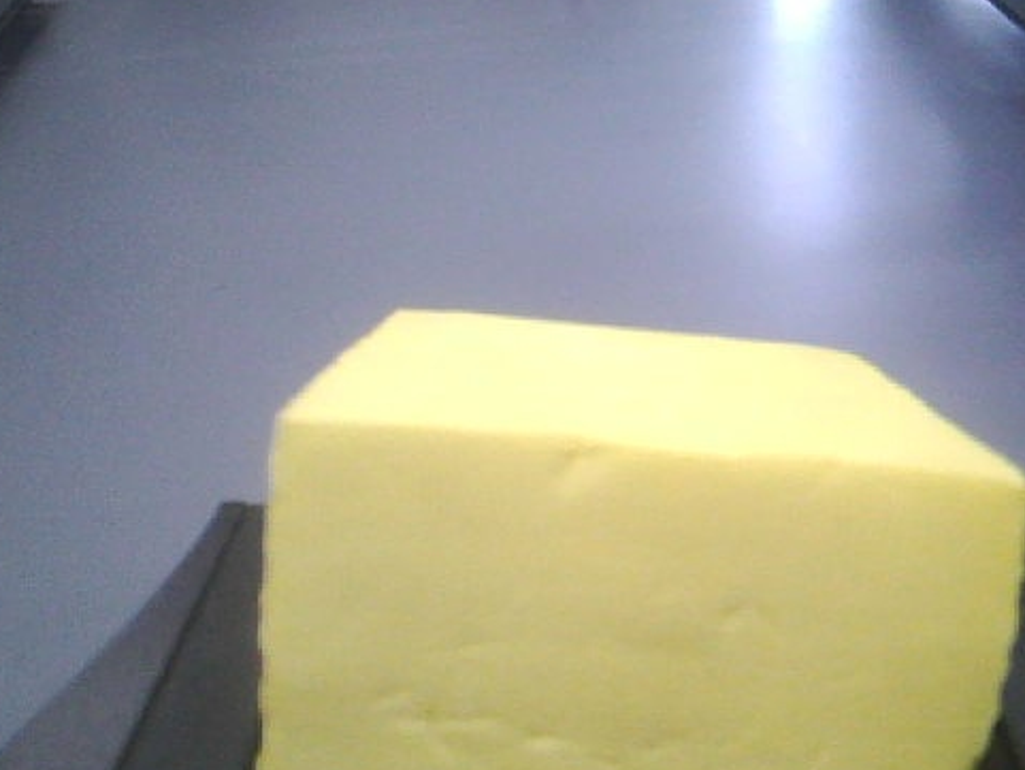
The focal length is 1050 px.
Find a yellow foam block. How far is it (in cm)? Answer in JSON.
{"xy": [638, 534], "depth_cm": 8.0}
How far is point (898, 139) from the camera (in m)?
2.26
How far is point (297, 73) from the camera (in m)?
2.69
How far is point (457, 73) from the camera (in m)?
2.65
